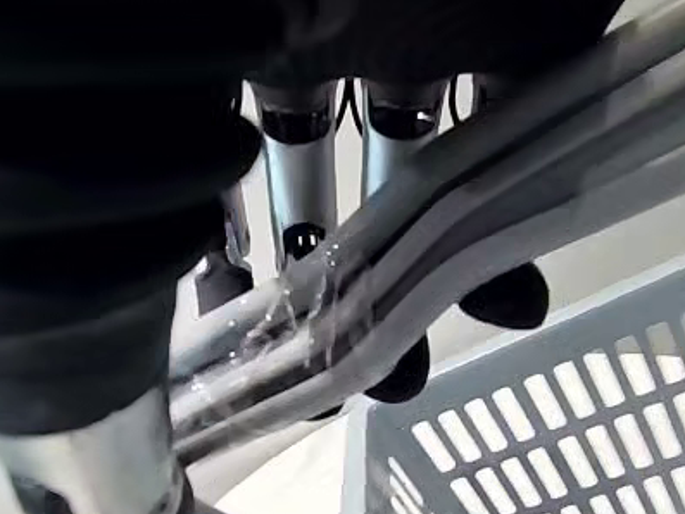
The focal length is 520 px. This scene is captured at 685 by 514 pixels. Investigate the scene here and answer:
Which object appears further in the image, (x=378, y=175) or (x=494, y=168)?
(x=378, y=175)

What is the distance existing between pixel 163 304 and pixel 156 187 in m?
0.017

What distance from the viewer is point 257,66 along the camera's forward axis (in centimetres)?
6.3

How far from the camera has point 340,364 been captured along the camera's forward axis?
0.103 meters

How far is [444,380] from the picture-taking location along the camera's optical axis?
25.1 centimetres

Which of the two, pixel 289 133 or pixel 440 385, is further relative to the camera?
pixel 440 385

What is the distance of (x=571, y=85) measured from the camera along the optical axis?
3.15 inches

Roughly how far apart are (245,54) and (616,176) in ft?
0.189

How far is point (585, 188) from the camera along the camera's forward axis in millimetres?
84

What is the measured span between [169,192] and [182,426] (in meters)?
0.070

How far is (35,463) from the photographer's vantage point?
71 mm

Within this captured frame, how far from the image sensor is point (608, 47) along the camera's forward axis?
0.263 ft

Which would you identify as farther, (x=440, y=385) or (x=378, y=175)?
(x=440, y=385)

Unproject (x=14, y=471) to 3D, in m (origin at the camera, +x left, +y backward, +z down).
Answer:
(0.049, -0.072, 0.032)

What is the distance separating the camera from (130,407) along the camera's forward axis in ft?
0.242

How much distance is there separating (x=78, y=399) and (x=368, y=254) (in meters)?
0.053

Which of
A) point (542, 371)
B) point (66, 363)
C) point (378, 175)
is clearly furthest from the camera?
point (542, 371)

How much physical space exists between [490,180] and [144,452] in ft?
0.232

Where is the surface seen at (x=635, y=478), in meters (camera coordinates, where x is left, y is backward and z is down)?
(-0.144, -0.257, 0.109)

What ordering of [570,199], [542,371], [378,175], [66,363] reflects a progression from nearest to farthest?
[66,363], [570,199], [378,175], [542,371]

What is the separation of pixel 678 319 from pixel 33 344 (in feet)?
0.897

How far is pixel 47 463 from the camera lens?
7.1 centimetres

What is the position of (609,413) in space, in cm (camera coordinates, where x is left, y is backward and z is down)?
(-12.6, -24.9, 7.4)
